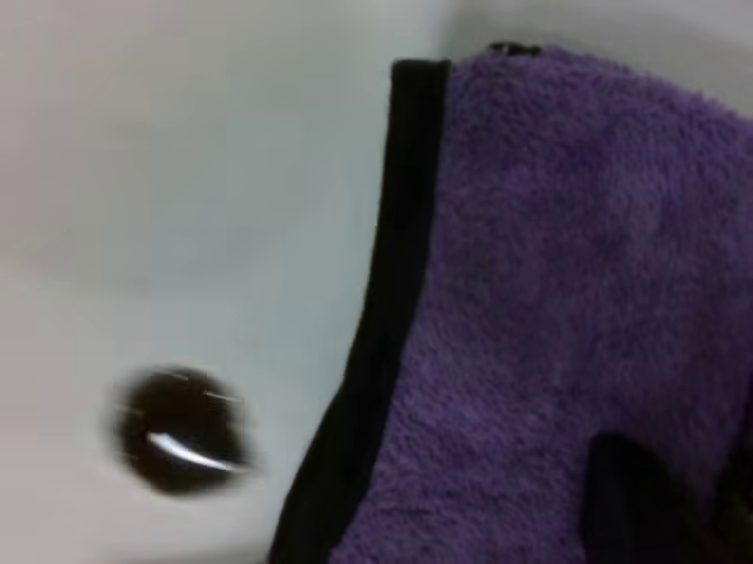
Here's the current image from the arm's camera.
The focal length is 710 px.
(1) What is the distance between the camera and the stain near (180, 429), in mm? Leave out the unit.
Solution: 148
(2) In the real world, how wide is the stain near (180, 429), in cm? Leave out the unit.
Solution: 3
